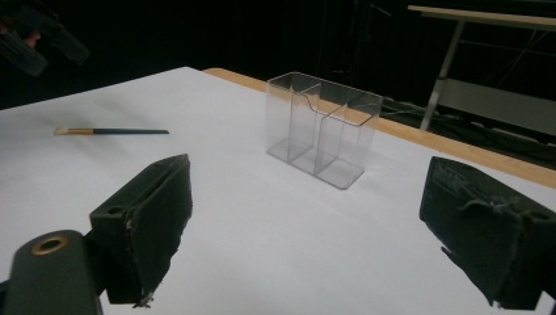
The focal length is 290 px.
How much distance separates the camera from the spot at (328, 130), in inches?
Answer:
Depth: 12.3 in.
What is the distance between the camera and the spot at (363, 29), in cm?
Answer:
The camera is 151.2 cm from the spot at (363, 29).
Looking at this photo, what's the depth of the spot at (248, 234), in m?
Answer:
Depth: 0.276 m.
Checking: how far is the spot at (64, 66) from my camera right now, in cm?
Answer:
About 96.0 cm.
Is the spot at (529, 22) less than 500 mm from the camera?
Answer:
no
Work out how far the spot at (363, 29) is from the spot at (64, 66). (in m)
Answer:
Roughly 1.356 m.
